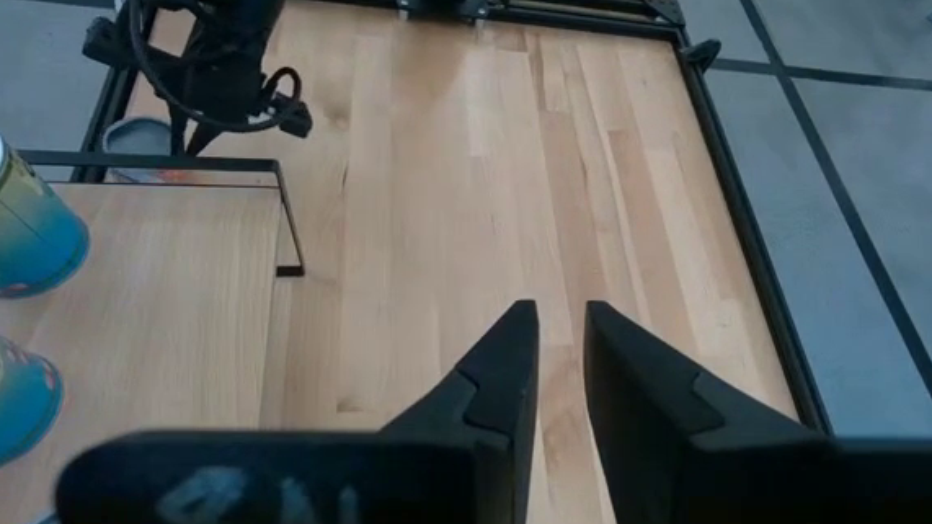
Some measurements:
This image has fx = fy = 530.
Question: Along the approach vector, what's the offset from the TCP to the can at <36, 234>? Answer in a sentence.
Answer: Only counting the approach direction, the can at <36, 234> is forward of the fingertip plane by 187 mm.

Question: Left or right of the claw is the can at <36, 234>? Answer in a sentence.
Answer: From the hand's current position, the can at <36, 234> is to the left.

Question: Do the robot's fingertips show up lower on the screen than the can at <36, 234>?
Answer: Yes.

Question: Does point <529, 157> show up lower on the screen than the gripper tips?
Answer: No.

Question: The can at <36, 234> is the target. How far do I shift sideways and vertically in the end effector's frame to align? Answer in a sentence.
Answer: The alignment correction needed for the can at <36, 234> in the tool frame is 281 mm left and 48 mm down.

